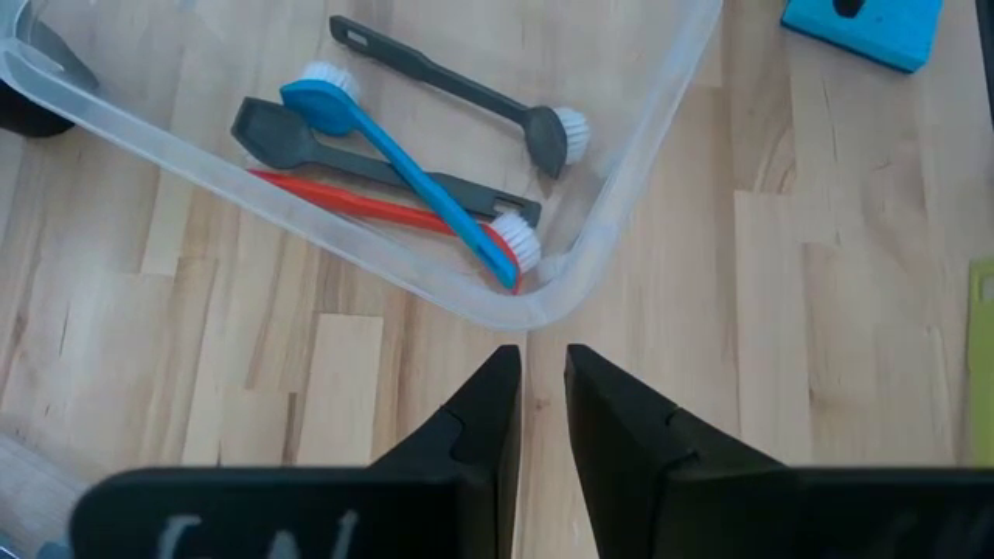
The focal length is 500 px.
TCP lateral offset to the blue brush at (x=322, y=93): left 12 cm
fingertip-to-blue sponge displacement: right 26 cm, up 11 cm, forward 31 cm
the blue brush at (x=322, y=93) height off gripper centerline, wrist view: up 6 cm
